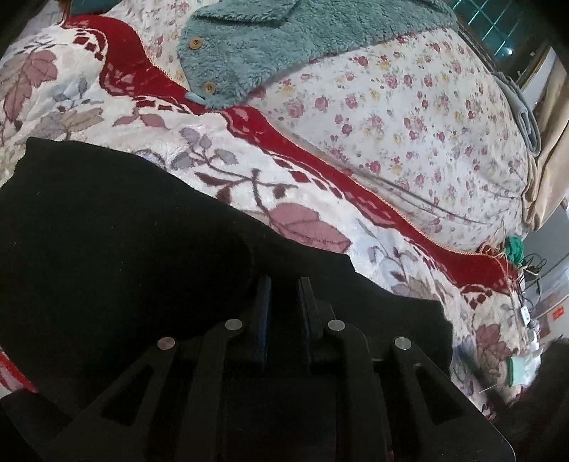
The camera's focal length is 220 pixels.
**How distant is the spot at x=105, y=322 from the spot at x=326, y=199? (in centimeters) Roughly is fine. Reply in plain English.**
I'd say 25 cm.

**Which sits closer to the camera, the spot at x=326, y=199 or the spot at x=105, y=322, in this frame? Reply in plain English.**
Going with the spot at x=105, y=322.

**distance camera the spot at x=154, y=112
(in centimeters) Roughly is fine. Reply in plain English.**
22 cm or so.

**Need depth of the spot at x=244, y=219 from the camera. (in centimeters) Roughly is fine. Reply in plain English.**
14 cm, roughly.

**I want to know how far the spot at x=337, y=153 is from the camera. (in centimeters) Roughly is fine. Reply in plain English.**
I'd estimate 39 cm.

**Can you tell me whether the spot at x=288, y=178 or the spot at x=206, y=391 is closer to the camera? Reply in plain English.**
The nearer one is the spot at x=206, y=391.

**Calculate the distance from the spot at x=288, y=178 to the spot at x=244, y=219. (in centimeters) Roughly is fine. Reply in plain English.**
I'd say 13 cm.

